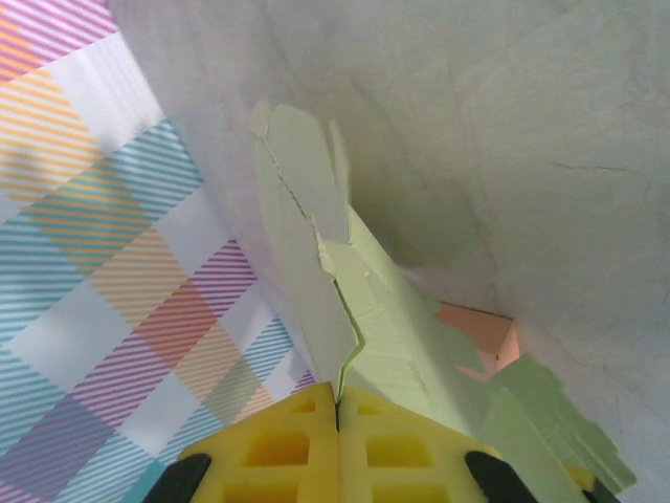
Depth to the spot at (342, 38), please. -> 26.1 cm or so.
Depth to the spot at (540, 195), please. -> 25.8 cm or so.
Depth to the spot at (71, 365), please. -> 42.0 cm or so.
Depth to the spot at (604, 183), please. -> 23.1 cm or so.
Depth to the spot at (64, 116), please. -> 36.3 cm or so.
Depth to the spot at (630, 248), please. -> 24.9 cm or so.
